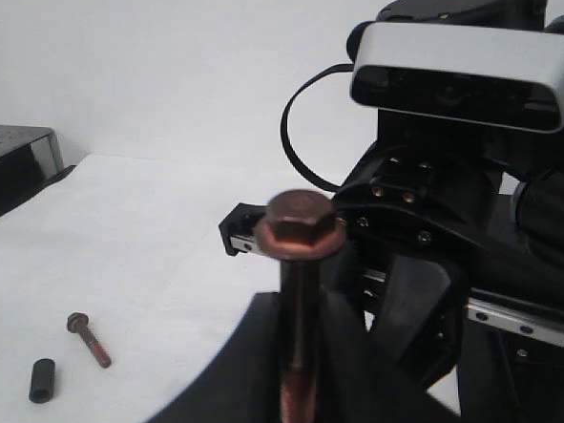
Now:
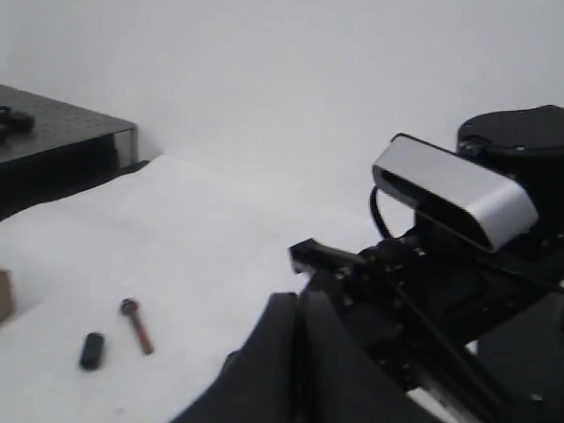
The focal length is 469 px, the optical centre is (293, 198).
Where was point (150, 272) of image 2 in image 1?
[95, 281]
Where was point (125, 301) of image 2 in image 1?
[71, 316]
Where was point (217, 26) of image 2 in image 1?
[112, 4]
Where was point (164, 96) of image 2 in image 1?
[76, 93]
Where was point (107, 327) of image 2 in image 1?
[55, 349]
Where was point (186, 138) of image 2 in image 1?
[111, 133]
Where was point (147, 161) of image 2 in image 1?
[74, 166]
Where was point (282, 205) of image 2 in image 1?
[228, 181]
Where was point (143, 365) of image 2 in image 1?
[103, 380]
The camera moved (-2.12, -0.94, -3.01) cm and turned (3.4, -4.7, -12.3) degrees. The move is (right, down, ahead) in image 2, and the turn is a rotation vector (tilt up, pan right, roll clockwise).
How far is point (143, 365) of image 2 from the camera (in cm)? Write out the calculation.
Same point in image 1: (103, 380)
Lens distortion: small
Without the rotation = (103, 380) rotated by (-3.4, 4.7, 12.3) degrees = (106, 365)
Disparity in x = 106 - 143 = -37 px
Pixels from centre = 106 - 293 = -187 px
Depth = (focal length * move right - pixels from centre * move ahead) / disparity = (469 * (-2.12) - (-187) * (-3.01)) / (-37) = (-994.28 - 562.87) / (-37) = -1557.15 / (-37) = 42.1 cm
